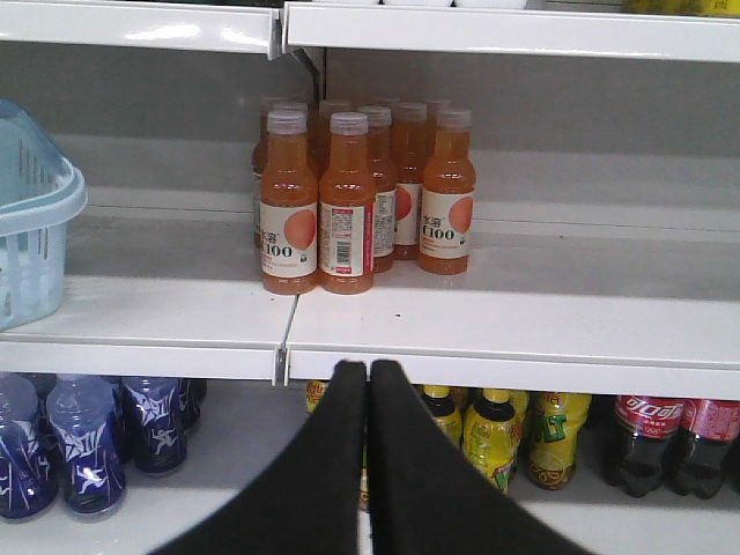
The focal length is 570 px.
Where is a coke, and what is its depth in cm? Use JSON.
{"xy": [710, 422], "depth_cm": 72.6}
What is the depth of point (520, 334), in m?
0.585
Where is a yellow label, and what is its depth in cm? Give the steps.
Position in the image: (559, 415)
Opposite edges: (531, 433), (576, 443)
Apparent size = sqrt((576 - 531)^2 + (443 - 433)^2) = 46 px
True size ≈ 6.0 cm
Distance = focal length * true size / apparent size = 570 * 6.0 / 46 = 74.3 cm
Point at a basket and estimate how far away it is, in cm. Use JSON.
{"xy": [29, 272], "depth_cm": 54.5}
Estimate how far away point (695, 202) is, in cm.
83.5
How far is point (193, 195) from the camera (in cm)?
84.7
